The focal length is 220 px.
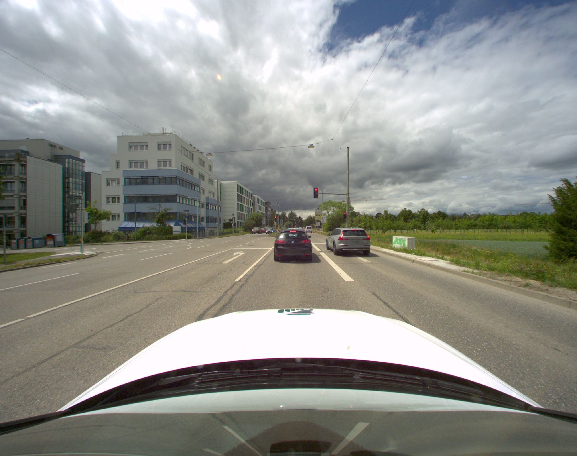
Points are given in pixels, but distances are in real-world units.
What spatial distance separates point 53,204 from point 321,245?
212 feet

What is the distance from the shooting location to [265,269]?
303 inches

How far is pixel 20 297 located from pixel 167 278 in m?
3.01

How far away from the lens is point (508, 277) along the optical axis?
537 centimetres

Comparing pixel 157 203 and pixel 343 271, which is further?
pixel 157 203

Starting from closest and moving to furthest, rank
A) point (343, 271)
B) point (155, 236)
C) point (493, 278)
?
point (493, 278)
point (343, 271)
point (155, 236)

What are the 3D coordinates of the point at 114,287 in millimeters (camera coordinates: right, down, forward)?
(-4754, 1599, 5758)

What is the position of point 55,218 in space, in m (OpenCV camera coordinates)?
(-53.69, -1.74, 48.96)

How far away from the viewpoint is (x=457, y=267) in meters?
6.93

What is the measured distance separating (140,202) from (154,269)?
44617mm

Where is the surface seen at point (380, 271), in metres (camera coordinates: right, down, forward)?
(2.95, 1.47, 7.24)

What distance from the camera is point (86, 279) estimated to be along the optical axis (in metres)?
6.84

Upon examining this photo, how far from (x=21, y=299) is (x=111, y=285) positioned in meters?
1.57

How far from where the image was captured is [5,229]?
12.8 metres

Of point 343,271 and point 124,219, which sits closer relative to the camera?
point 343,271

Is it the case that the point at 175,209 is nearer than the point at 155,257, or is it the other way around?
the point at 155,257

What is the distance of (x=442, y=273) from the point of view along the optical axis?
665cm

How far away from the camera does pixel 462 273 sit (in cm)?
632

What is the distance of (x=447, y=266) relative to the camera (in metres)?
7.24

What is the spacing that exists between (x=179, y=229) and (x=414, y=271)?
36512 mm

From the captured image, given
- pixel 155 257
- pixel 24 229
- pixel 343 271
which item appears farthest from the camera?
pixel 24 229

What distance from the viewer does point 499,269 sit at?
6.17 metres

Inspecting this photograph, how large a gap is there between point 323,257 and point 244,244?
32.6ft
